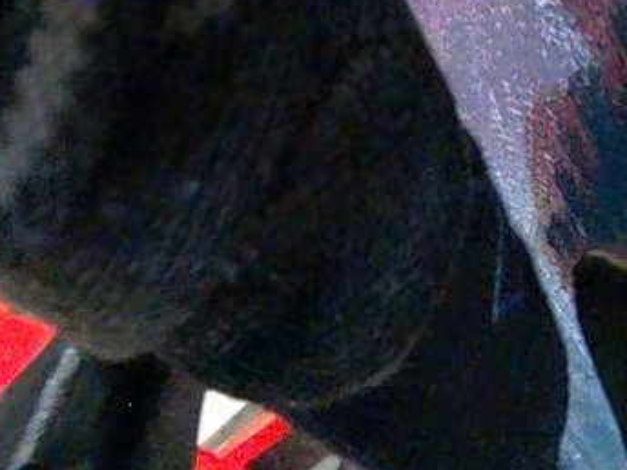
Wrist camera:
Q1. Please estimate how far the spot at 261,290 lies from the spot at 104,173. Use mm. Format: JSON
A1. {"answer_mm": 15}

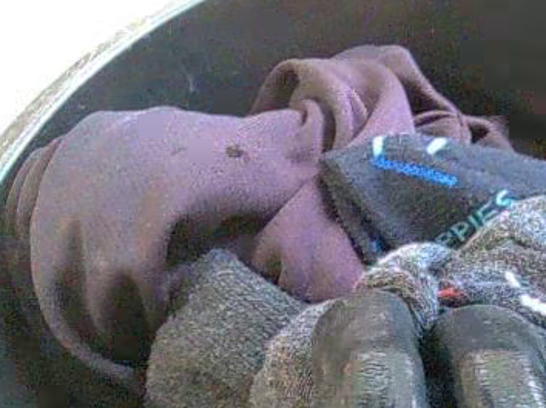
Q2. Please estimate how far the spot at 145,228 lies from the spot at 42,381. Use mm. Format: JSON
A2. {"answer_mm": 56}

